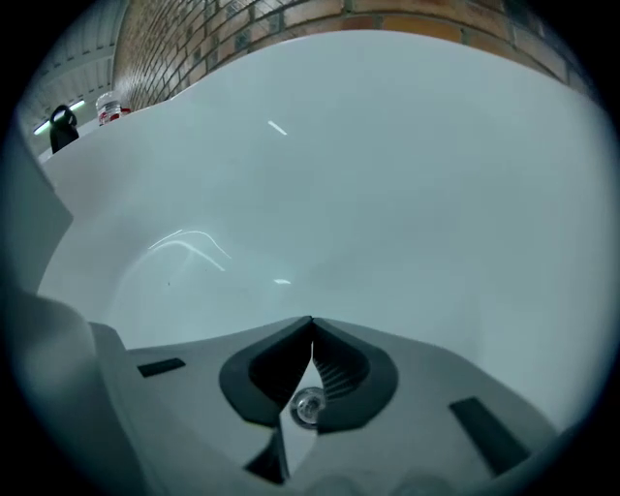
* **pixel (253, 300) vs pixel (409, 252) farther:** pixel (253, 300)
* **pixel (228, 143) camera distance:** 9.1 in
* **depth to pixel (343, 192):** 7.1 in
* **pixel (440, 215) or pixel (387, 236) farther away:** pixel (387, 236)
* **depth of pixel (359, 190):** 6.6 in
